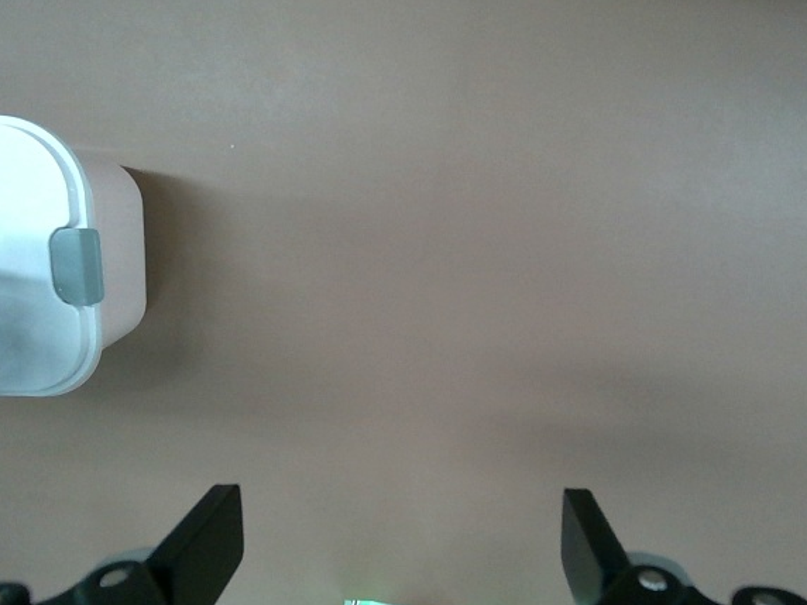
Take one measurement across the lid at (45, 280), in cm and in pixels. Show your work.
Physical size ≈ 22.5 cm
Endpoints: (45, 131), (45, 394)
Size in the image = 394 − 131 = 263 px
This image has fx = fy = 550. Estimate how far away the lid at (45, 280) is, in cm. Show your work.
Distance from the camera = focal length × physical size ÷ size in the image = 550 × 22.5 ÷ 263 = 47.1 cm
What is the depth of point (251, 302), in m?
0.62
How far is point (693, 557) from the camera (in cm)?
68.5
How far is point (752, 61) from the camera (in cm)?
56.3
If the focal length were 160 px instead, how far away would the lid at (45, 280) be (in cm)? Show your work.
Distance from the camera = focal length × physical size ÷ size in the image = 160 × 22.5 ÷ 263 = 13.7 cm
